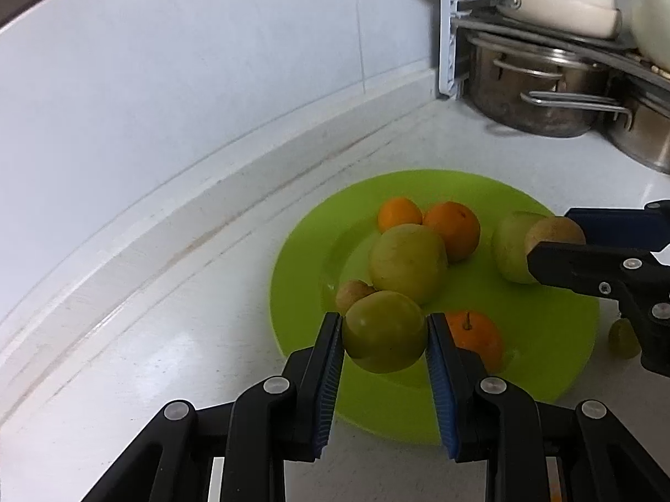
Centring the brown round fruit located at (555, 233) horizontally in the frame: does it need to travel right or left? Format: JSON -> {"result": "left"}
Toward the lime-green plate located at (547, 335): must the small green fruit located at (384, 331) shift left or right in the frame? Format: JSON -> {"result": "right"}
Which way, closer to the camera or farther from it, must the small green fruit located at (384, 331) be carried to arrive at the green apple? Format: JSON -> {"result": "farther"}
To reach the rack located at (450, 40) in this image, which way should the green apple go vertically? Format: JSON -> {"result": "up"}
